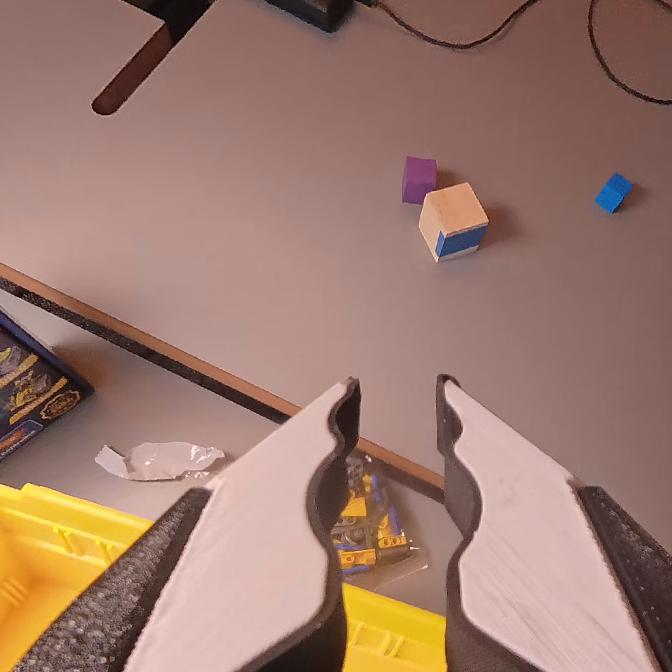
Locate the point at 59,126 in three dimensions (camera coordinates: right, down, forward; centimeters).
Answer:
(-21.2, -15.5, 49.1)

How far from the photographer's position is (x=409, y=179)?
45.0 cm

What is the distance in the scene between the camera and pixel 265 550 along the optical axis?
0.079 metres

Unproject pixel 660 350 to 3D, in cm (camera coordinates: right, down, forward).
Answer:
(28.2, 1.4, 41.1)

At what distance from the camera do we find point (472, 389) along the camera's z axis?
0.390 metres

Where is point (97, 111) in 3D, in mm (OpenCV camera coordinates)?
(-188, -173, 506)

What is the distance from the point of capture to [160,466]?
418 mm

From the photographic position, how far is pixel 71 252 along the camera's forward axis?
0.436 metres

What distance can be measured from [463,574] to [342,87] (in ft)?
1.714

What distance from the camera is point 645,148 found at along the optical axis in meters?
0.514

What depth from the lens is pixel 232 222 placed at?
0.455 m

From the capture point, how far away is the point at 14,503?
27.8 centimetres

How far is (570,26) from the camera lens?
0.585 metres
